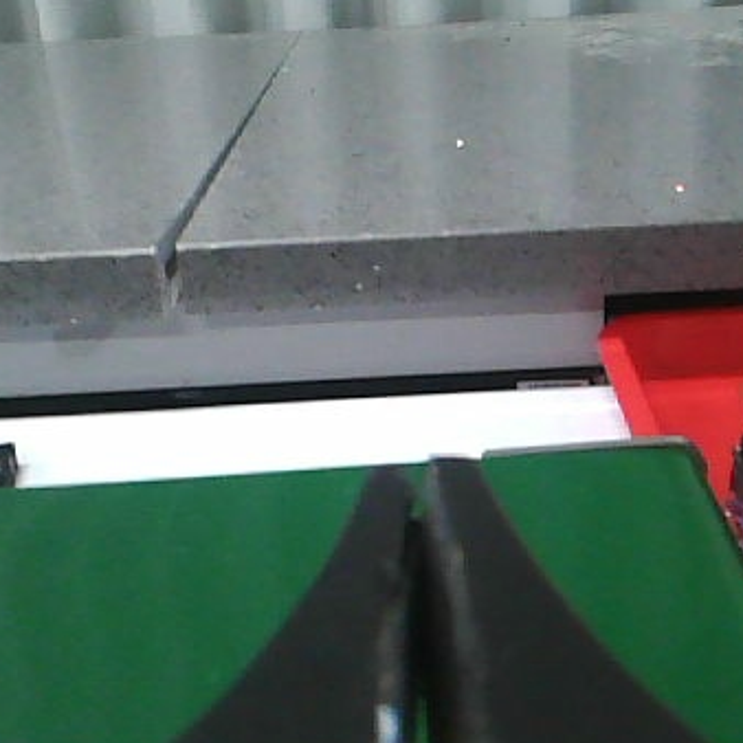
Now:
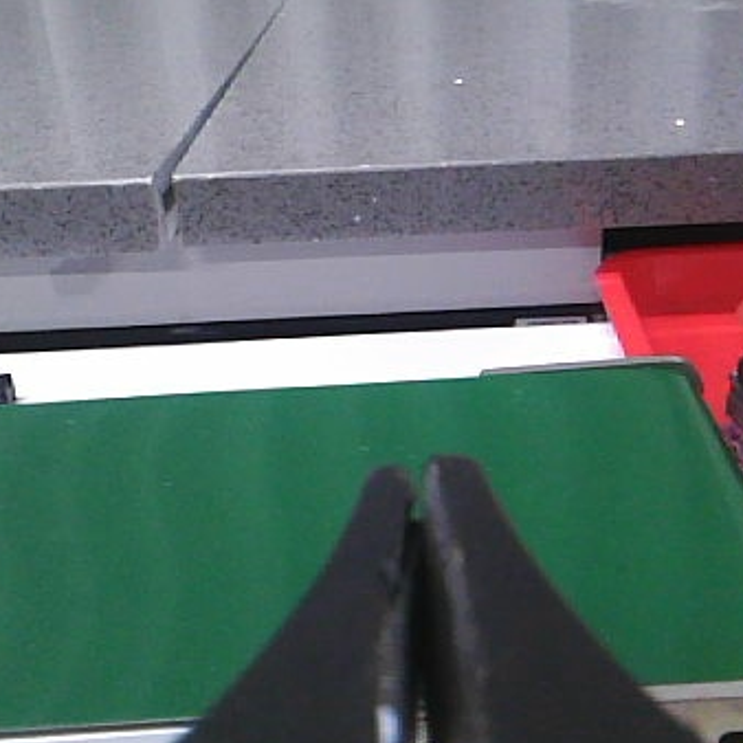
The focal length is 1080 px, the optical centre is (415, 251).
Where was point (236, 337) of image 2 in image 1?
[238, 402]
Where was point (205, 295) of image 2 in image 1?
[208, 361]
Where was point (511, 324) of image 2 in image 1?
[512, 387]
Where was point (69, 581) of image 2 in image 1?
[72, 681]
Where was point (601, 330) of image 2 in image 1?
[602, 394]
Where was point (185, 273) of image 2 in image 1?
[188, 338]
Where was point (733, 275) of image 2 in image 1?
[734, 340]
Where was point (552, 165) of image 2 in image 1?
[554, 233]
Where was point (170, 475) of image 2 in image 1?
[173, 566]
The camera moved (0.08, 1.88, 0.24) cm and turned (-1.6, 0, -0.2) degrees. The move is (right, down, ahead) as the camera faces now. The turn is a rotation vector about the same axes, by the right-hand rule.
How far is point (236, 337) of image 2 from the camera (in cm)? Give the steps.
Same point in image 1: (238, 402)
Lens distortion: small
Without the rotation = (238, 402) rotated by (1.6, 0, 0.2) degrees = (238, 371)
Shift in y = 371 − 337 = 34 px
Pixels from centre = 371 − 251 = 120 px
Depth = (focal length × move down − pixels from centre × move ahead) ÷ shift = (1080 × 1.88 − 120 × 0.24) ÷ 34 = (2030.4 − 28.8) ÷ 34 = 2001.6 ÷ 34 = 58.9 cm
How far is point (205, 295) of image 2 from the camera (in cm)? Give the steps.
Same point in image 1: (208, 361)
Lens distortion: small
Without the rotation = (208, 361) rotated by (1.6, 0, 0.2) degrees = (208, 330)
Shift in y = 330 − 295 = 35 px
Pixels from centre = 330 − 251 = 79 px
Depth = (focal length × move down − pixels from centre × move ahead) ÷ shift = (1080 × 1.88 − 79 × 0.24) ÷ 35 = (2030.4 − 18.96) ÷ 35 = 2011.44 ÷ 35 = 57.5 cm
